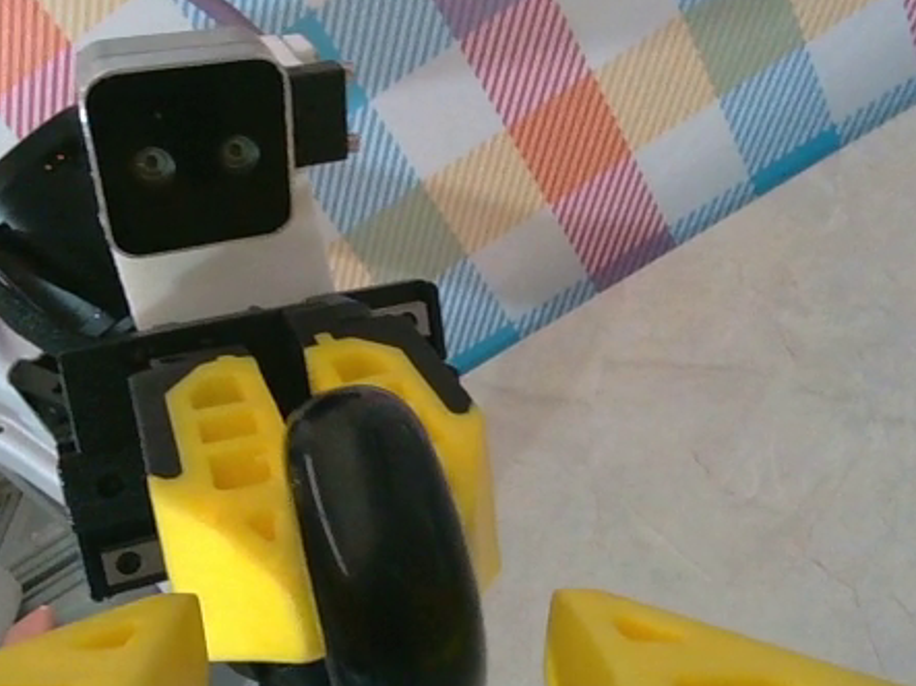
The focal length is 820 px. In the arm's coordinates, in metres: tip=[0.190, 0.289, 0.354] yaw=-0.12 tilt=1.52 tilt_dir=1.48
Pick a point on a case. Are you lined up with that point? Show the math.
Case: at (383, 552)
Going straight down, the gripper lands at: (409, 674)
Gap right in the image ~ 0.002 m
Gap up in the image ~ 0.010 m
Image right, in the arm's axes = (cos(yaw), sin(yaw)) = (cos(-0.12), sin(-0.12)) = (0.993, -0.120)
Image up, in the arm's axes = (-sin(yaw), cos(yaw)) = (0.120, 0.993)
Move = gap right * image right + gap up * image up = 0.002 * (0.993, -0.120) + 0.010 * (0.120, 0.993) = (0.003, 0.010) m
Goal = tip + move = (0.190, 0.289) + (0.003, 0.010) = (0.193, 0.299) m
Length of the move = sqrt(0.003**2 + 0.010**2) = 0.010 m
Lined up (within 0.02 m)? 0.010 < 0.02, so yes
